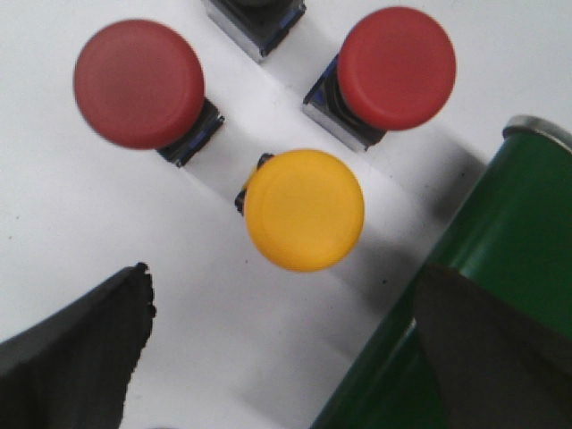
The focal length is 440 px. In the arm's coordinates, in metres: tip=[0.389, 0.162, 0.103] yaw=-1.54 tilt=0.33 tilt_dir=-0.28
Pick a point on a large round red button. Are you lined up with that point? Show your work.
Large round red button: pixel (138, 76)
Going straight down, the gripper lands at: (259, 254)
Gap right in the picture ≈ -0.044 m
Gap up in the picture ≈ 0.066 m
Picture right, in the arm's axes = (cos(yaw), sin(yaw)) = (cos(-1.54), sin(-1.54)) = (0.031, -1.000)
Picture up, in the arm's axes = (-sin(yaw), cos(yaw)) = (1.000, 0.031)
Move = gap right × picture right + gap up × picture up = -0.044 × (0.031, -1.000) + 0.066 × (1.000, 0.031) = (0.065, 0.046) m
Goal = tip + move = (0.389, 0.162) + (0.065, 0.046) = (0.454, 0.208) m
Distance to move = √(0.065² + 0.046²) = 0.080 m
Lined up (within 0.02 m)? 0.080 ≥ 0.02, so no
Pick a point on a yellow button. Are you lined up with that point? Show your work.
Yellow button: pixel (305, 210)
Going straight down, the gripper lands at: (259, 254)
Gap right in the picture ≈ 0.008 m
Gap up in the picture ≈ 0.028 m
Picture right, in the arm's axes = (cos(yaw), sin(yaw)) = (cos(-1.54), sin(-1.54)) = (0.031, -1.000)
Picture up, in the arm's axes = (-sin(yaw), cos(yaw)) = (1.000, 0.031)
Move = gap right × picture right + gap up × picture up = 0.008 × (0.031, -1.000) + 0.028 × (1.000, 0.031) = (0.028, -0.007) m
Goal = tip + move = (0.389, 0.162) + (0.028, -0.007) = (0.417, 0.155) m
Distance to move = √(0.028² + (-0.007)²) = 0.029 m
Lined up (within 0.02 m)? 0.029 ≥ 0.02, so no
